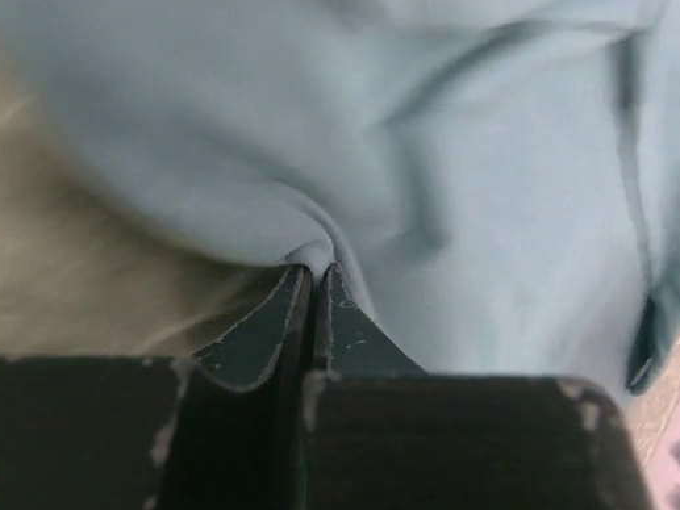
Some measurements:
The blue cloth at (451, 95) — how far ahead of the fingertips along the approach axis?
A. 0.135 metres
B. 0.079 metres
B
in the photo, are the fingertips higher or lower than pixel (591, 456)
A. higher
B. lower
A
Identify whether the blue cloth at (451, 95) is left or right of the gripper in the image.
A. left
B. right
B
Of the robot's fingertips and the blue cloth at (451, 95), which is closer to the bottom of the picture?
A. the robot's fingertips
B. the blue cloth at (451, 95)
A
